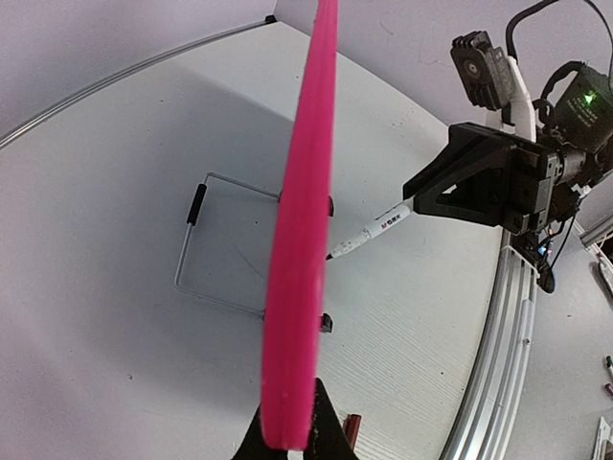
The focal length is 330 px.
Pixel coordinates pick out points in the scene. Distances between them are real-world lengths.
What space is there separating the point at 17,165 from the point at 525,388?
2.614 ft

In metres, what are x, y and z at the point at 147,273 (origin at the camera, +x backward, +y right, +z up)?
(-0.319, -0.159, -0.052)

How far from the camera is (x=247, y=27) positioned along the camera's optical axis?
0.71m

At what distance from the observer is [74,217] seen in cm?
32.2

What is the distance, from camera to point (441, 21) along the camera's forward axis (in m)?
0.58

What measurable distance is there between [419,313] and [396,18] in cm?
64.5

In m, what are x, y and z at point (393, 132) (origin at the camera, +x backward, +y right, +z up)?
(-0.599, 0.184, 0.177)

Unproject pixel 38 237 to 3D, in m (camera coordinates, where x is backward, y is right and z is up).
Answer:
(-0.293, -0.298, -0.015)

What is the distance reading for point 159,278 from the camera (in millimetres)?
321

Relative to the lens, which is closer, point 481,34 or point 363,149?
point 481,34

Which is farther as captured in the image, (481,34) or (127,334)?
(127,334)

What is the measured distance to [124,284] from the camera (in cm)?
30.4

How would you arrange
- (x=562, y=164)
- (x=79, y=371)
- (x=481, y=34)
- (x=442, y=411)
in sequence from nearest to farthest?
(x=481, y=34) < (x=562, y=164) < (x=79, y=371) < (x=442, y=411)

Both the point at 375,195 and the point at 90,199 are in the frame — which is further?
the point at 375,195

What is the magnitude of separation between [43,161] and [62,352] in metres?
0.26

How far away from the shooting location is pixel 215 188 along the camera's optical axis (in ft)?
1.32

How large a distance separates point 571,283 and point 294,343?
783 millimetres

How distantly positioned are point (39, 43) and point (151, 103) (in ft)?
0.70

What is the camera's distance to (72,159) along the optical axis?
360 mm

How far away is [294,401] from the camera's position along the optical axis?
0.06 metres

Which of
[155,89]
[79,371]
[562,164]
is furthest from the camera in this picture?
[155,89]

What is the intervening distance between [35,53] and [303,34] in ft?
2.06

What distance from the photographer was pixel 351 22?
2.289 ft
